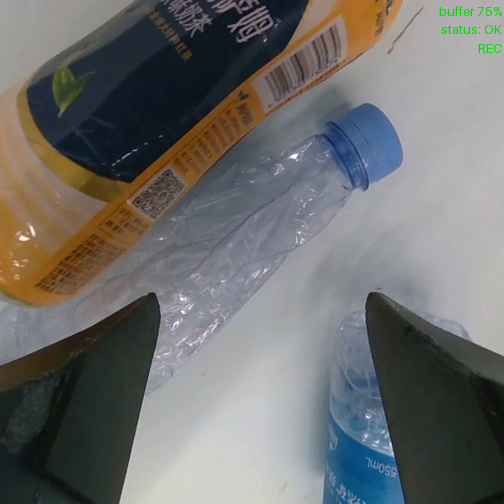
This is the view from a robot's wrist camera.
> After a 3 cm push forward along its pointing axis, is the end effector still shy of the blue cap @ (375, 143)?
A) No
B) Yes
B)
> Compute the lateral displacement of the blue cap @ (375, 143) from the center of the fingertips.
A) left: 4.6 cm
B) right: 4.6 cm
B)
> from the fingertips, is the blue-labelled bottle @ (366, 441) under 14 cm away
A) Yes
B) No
A)
